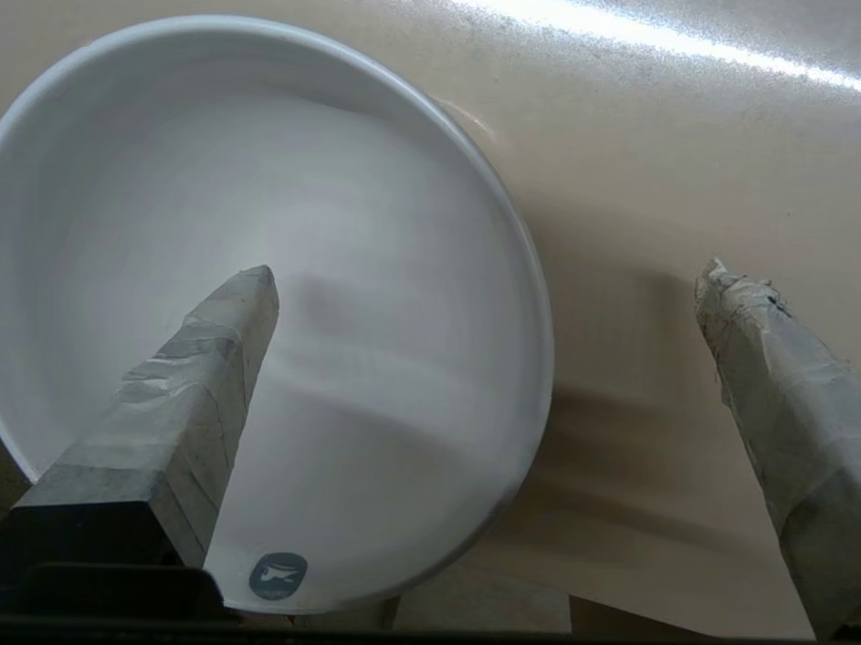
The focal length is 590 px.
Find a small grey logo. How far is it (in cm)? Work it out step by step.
Pixel: (278, 576)
Opposite edges: (255, 564), (299, 586)
Size in the image = sqrt((299 - 255)**2 + (586 - 564)**2) = 49 px
Real size ~ 1.1 cm
Distance = focal length * real size / size in the image = 590 * 1.1 / 49 = 13.2 cm
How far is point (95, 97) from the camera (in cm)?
10.4
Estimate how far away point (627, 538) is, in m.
0.17
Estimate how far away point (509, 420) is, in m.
0.12
